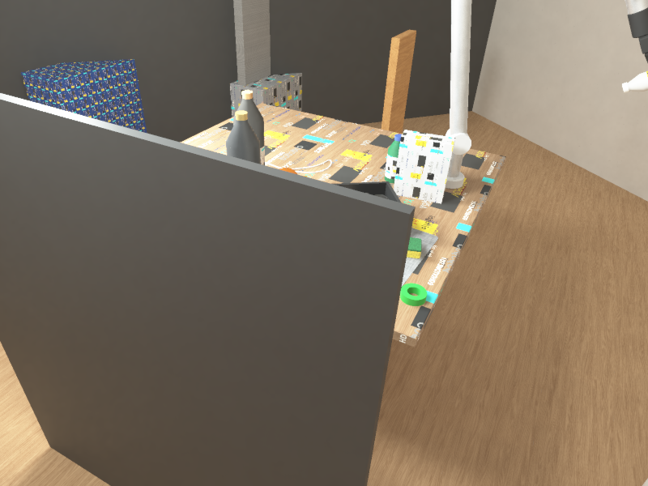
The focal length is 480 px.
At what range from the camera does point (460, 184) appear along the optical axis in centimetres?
158.4

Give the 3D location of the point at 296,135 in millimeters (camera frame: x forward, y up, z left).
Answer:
(1914, 428, 108)

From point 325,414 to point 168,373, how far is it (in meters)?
0.381

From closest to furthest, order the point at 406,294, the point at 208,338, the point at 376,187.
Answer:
the point at 208,338, the point at 406,294, the point at 376,187

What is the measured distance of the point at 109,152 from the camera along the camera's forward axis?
745 mm

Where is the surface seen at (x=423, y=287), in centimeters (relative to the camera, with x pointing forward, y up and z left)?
(112.6, -10.4, -23.3)

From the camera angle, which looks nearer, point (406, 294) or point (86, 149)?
point (86, 149)

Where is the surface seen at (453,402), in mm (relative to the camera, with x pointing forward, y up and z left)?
(1913, -637, -515)

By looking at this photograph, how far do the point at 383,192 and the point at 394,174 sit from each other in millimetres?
160

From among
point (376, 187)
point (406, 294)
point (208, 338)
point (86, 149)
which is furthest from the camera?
point (376, 187)

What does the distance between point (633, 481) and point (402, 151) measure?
141.0 cm

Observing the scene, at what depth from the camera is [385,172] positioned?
1616 mm

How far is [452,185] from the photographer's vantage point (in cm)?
157.7

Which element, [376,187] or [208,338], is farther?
[376,187]

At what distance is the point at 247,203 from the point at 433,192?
94.6 cm

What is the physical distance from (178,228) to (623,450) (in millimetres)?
1850

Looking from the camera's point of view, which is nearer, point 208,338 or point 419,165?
point 208,338

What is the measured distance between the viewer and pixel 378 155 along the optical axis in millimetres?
1785

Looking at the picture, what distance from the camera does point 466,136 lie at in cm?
148.8

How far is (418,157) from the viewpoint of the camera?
1.446m

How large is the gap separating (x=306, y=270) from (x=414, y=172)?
0.895m

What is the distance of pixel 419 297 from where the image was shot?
109.4cm

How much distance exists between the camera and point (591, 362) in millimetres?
2124
